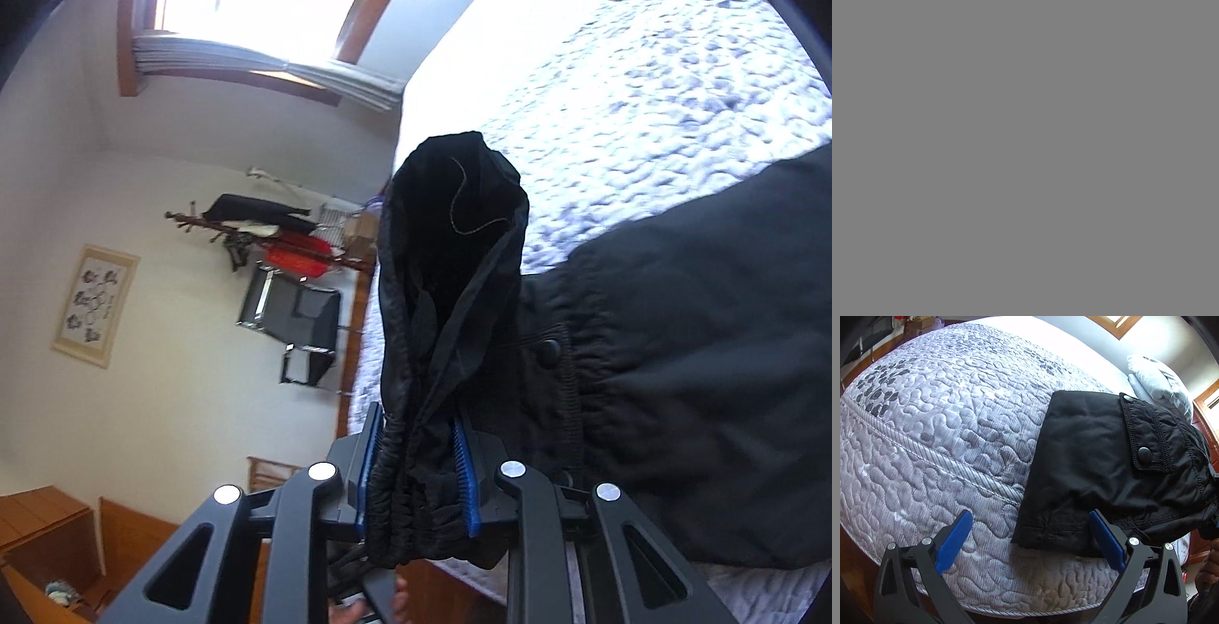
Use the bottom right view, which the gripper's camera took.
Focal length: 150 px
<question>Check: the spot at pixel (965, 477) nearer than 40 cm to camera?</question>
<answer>Yes.</answer>
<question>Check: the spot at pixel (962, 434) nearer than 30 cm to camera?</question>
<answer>Yes.</answer>
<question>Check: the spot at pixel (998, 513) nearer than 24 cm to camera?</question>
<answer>Yes.</answer>
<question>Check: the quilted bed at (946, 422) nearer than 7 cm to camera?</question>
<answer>No.</answer>
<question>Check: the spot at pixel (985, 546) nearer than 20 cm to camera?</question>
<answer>Yes.</answer>
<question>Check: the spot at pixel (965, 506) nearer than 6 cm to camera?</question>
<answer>No.</answer>
